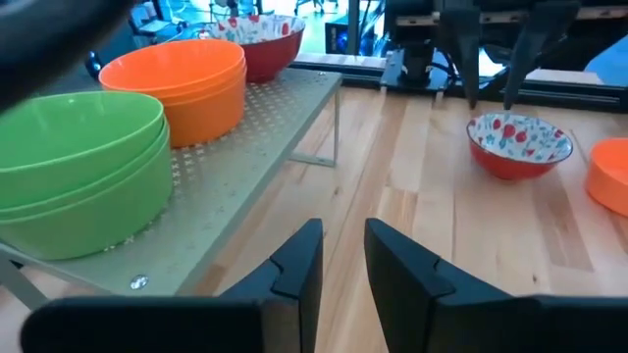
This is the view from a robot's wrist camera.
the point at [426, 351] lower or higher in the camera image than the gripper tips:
lower
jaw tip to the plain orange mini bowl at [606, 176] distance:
41.0 cm
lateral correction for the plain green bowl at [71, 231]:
left
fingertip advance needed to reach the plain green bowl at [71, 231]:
4.9 cm
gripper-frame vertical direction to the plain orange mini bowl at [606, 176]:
down
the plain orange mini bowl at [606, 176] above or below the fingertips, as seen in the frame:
above
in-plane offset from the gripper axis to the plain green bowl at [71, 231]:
left by 13.9 cm, down by 2.7 cm
